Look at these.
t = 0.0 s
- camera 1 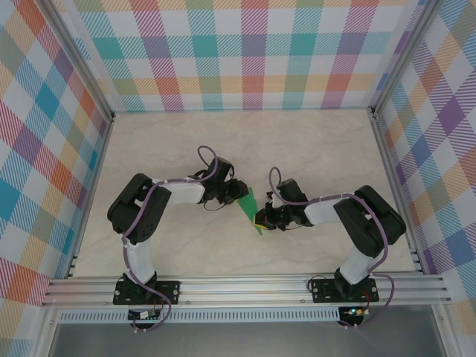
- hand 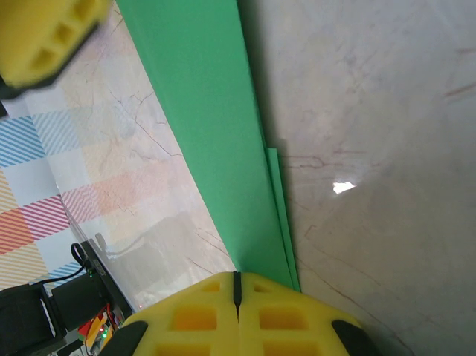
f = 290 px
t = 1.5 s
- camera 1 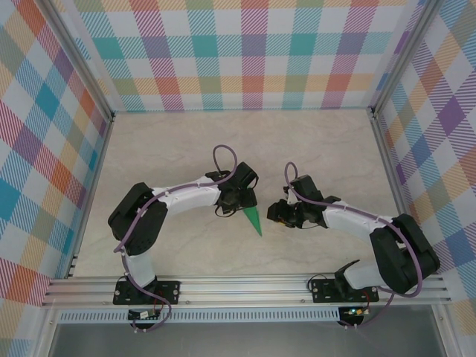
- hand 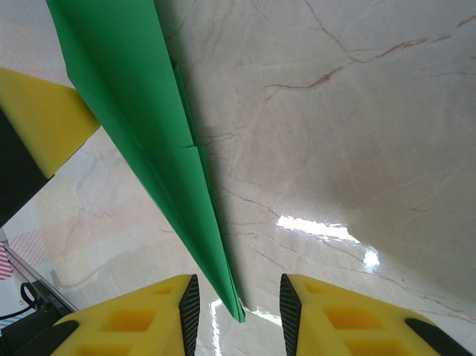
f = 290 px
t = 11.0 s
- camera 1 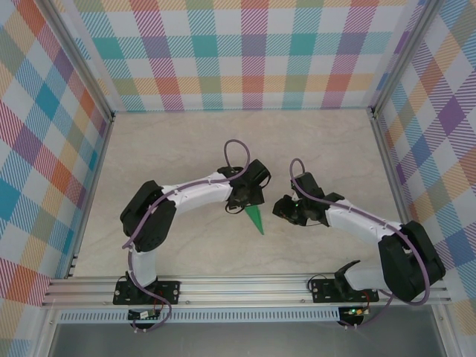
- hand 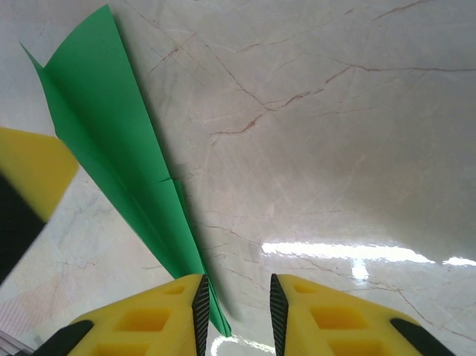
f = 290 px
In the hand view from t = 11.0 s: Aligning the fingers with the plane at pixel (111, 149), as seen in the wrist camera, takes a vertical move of 0.008m up.
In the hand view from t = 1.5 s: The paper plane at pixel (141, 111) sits 0.106m from the gripper's fingertips.
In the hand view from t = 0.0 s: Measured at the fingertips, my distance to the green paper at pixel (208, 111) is 0.056m.
